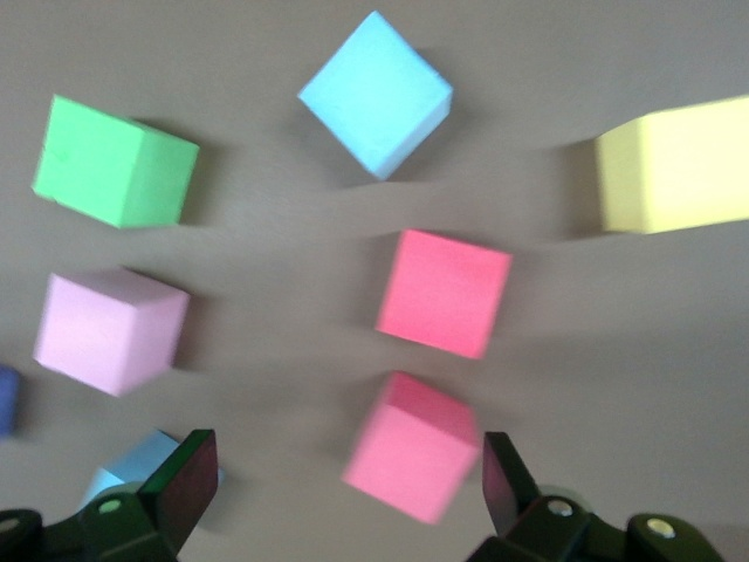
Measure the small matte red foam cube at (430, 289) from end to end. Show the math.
Physical span: about 6.1 cm
Opposite edges: (390, 278), (496, 308)
Span in pixels = sqrt((496 - 390)^2 + (308 - 278)^2) = 110 px
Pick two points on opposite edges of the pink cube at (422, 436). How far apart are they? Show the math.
Physical span: about 7.9 cm
Opposite edges: (388, 503), (444, 395)
Span in pixels = sqrt((444 - 388)^2 + (503 - 395)^2) = 122 px
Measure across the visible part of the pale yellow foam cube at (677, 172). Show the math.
Physical span: about 5.9 cm
Opposite edges: (668, 110), (685, 227)
Span in pixels = sqrt((685 - 668)^2 + (227 - 110)^2) = 118 px
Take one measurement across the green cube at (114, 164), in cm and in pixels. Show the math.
Physical span: about 6.2 cm
Opposite edges: (96, 218), (129, 120)
Span in pixels = sqrt((129 - 96)^2 + (218 - 120)^2) = 103 px
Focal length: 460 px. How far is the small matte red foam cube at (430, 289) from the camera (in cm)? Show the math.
Depth = focal length * physical span / span in pixels = 460 * 6.1 / 110 = 25.5 cm
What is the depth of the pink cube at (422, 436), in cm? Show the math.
Depth = focal length * physical span / span in pixels = 460 * 7.9 / 122 = 29.8 cm
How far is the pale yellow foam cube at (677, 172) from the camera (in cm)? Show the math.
Depth = focal length * physical span / span in pixels = 460 * 5.9 / 118 = 23.0 cm
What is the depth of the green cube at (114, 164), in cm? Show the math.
Depth = focal length * physical span / span in pixels = 460 * 6.2 / 103 = 27.7 cm
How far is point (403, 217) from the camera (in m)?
0.310
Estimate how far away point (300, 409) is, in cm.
34.1
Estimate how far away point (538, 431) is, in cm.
32.2
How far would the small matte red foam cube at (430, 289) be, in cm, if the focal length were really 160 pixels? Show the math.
Depth = focal length * physical span / span in pixels = 160 * 6.1 / 110 = 8.9 cm
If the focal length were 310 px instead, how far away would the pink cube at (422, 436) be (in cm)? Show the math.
Depth = focal length * physical span / span in pixels = 310 * 7.9 / 122 = 20.1 cm
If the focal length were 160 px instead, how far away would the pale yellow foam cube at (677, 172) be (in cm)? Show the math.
Depth = focal length * physical span / span in pixels = 160 * 5.9 / 118 = 8.0 cm
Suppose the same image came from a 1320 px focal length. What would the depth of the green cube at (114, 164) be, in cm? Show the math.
Depth = focal length * physical span / span in pixels = 1320 * 6.2 / 103 = 79.5 cm
